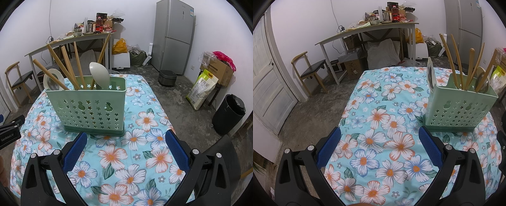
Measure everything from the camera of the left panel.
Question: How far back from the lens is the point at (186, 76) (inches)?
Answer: 71.5 inches.

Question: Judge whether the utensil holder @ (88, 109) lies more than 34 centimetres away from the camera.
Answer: No.

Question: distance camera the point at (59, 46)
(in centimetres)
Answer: 127.0 centimetres.

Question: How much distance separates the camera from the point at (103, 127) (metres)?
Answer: 0.238 metres.

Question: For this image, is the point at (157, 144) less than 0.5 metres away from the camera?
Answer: Yes.

